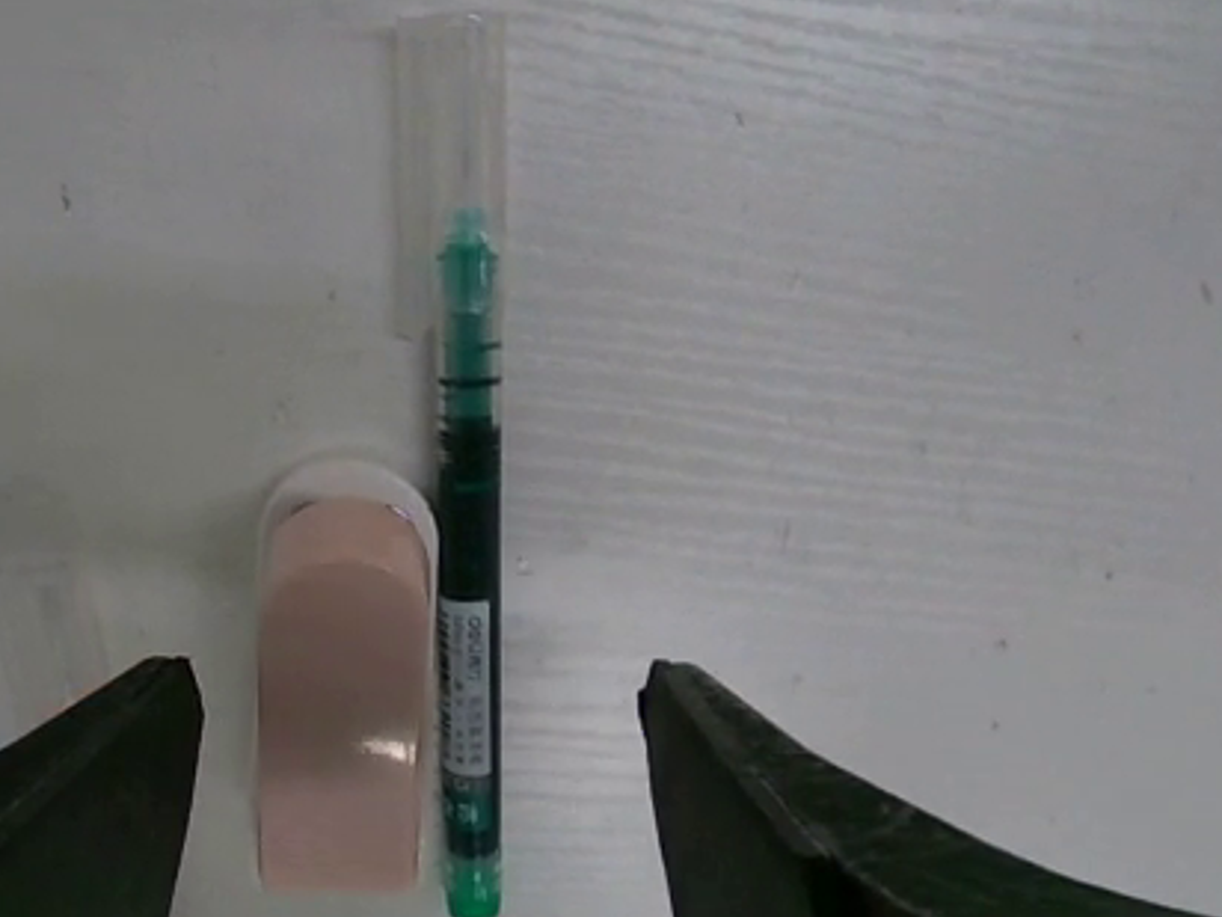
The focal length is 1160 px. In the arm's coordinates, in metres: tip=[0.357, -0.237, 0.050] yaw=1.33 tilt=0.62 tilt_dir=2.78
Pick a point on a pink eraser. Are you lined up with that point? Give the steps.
Pink eraser: pixel (348, 556)
Where the gripper would land if it went straight down: (419, 681)
Gap right in the image: about -0.008 m
Gap up in the image: about 0.017 m
Image right, in the arm's axes = (cos(yaw), sin(yaw)) = (cos(1.33), sin(1.33)) = (0.238, 0.971)
Image up, in the arm's axes = (-sin(yaw), cos(yaw)) = (-0.971, 0.238)
Move = gap right * image right + gap up * image up = -0.008 * (0.238, 0.971) + 0.017 * (-0.971, 0.238) = (-0.018, -0.004) m
Target = tip + move = (0.357, -0.237) + (-0.018, -0.004) = (0.339, -0.241) m
Length of the move = sqrt((-0.018)^2 + (-0.004)^2) = 0.018 m
Lined up (within 0.02 m)? 0.018 < 0.02, so yes
